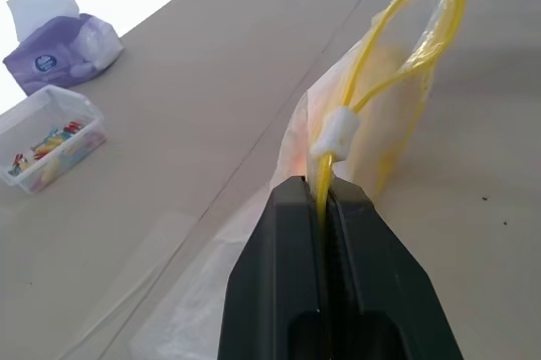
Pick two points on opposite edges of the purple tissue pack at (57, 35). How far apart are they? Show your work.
Actual span ≈ 15.0 cm
Endpoints: (4, 63), (93, 17)
Apparent span = sqrt((93 - 4)^2 + (63 - 17)^2) = 100 px
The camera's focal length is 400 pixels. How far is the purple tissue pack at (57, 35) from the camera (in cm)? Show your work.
Depth = focal length * actual span / apparent span = 400 * 15.0 / 100 = 60.0 cm
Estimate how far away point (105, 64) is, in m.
0.62
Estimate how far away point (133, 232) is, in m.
0.31
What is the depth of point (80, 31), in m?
0.59
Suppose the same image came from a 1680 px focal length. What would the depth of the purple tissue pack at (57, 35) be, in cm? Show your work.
Depth = focal length * actual span / apparent span = 1680 * 15.0 / 100 = 252.0 cm
